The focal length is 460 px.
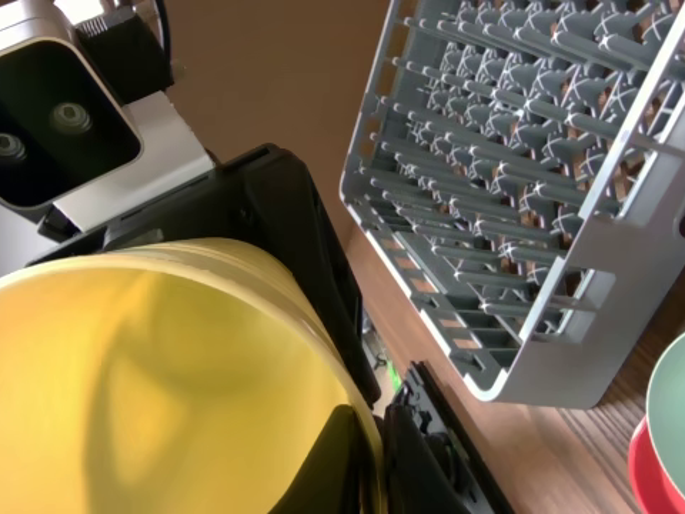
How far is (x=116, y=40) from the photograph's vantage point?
0.425 feet

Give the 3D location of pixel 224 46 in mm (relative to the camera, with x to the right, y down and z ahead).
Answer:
(-185, -333, 742)

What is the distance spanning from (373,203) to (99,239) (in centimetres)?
53.8

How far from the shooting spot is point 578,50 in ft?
1.286

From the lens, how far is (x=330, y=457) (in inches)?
2.73

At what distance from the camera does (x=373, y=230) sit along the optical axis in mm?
615

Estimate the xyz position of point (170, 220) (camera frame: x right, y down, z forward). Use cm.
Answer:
(-5.5, -1.2, 15.3)

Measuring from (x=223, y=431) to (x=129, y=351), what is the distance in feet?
0.109

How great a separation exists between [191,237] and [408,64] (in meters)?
0.569

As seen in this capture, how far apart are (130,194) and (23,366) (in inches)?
3.09

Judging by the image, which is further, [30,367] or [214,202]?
[214,202]

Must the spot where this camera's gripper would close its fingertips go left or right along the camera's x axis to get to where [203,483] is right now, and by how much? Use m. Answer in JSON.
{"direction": "left", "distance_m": 0.042}

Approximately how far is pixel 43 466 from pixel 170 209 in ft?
0.258

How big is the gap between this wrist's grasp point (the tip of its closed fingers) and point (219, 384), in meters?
0.057

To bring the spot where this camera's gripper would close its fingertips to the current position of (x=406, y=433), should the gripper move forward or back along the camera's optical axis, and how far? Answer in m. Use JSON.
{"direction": "back", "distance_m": 0.018}

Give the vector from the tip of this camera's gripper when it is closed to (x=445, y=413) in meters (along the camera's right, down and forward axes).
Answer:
(0.120, 0.154, 0.458)

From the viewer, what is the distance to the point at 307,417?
0.126 meters

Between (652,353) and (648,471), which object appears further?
(652,353)

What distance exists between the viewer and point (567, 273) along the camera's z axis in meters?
0.298

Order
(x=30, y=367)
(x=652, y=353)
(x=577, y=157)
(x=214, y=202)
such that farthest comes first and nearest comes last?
(x=577, y=157)
(x=652, y=353)
(x=214, y=202)
(x=30, y=367)

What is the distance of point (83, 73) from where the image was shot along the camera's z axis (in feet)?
0.411

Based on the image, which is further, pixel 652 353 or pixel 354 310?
pixel 652 353

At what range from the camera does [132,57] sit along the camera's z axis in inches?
5.31

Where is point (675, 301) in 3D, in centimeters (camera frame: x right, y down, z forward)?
(24.0, 3.2, 31.6)

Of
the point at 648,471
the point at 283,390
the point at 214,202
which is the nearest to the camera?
the point at 283,390

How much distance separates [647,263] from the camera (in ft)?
0.998

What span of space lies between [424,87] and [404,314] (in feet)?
1.079
